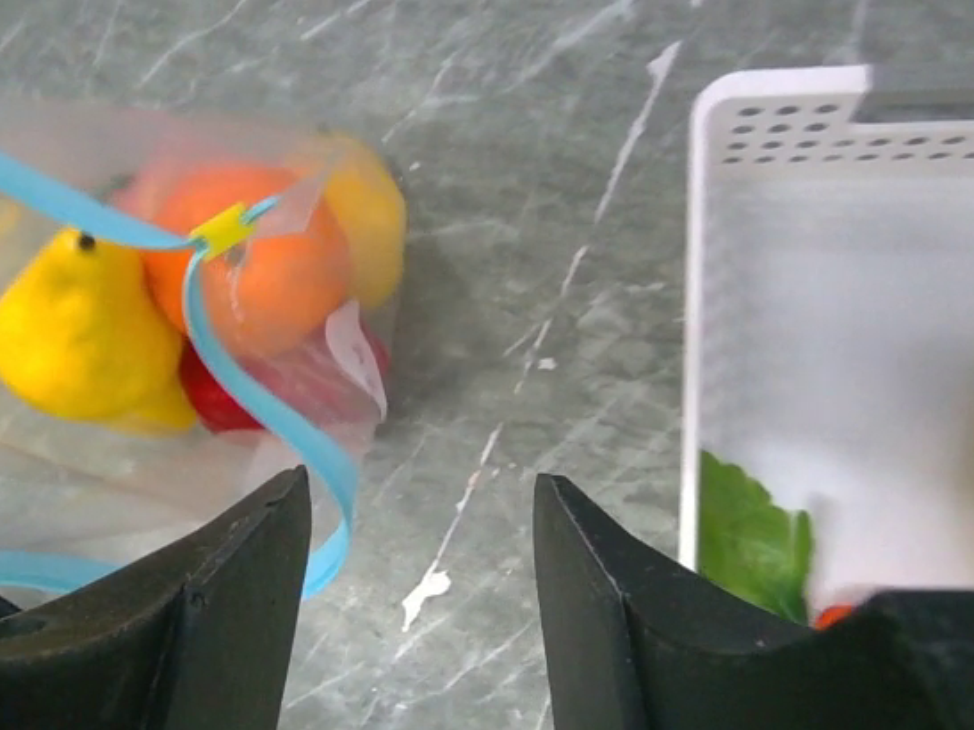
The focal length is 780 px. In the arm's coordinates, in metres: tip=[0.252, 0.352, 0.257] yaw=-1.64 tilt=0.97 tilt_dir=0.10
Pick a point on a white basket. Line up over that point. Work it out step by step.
White basket: at (923, 248)
Spot straight below the gripper: (557, 468)
Gap right in the image ≈ 0.171 m
Gap up in the image ≈ 0.104 m
Image right, in the arm's axes = (cos(yaw), sin(yaw)) = (cos(-1.64), sin(-1.64)) = (-0.069, -0.998)
Image up, in the arm's axes = (-sin(yaw), cos(yaw)) = (0.998, -0.069)
Move = gap right × image right + gap up × image up = 0.171 × (-0.069, -0.998) + 0.104 × (0.998, -0.069) = (0.092, -0.178) m
New position = tip + move = (0.252, 0.352) + (0.092, -0.178) = (0.344, 0.174) m
Length of the move = √(0.092² + (-0.178)²) = 0.200 m
Already lined up (within 0.02 m)? 0.200 ≥ 0.02, so no
